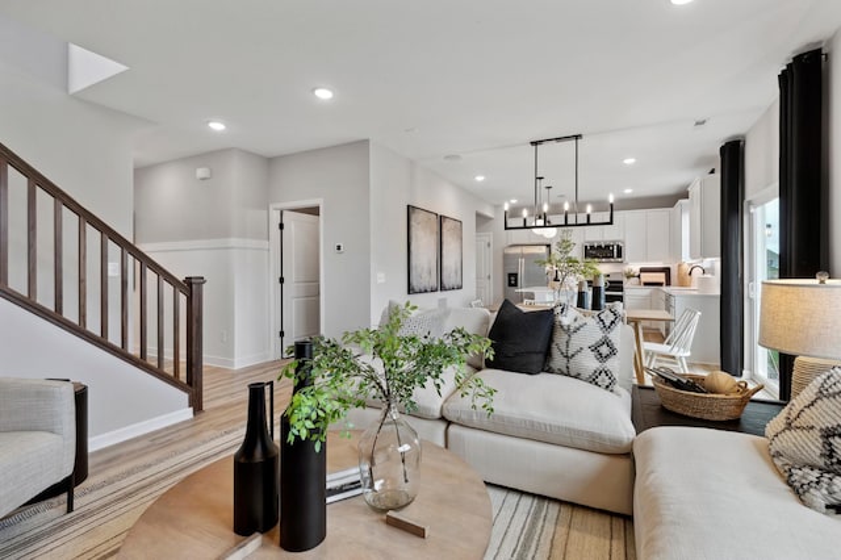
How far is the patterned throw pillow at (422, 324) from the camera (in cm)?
279.1
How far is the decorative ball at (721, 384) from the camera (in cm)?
202.3
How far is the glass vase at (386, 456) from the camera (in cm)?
113.6
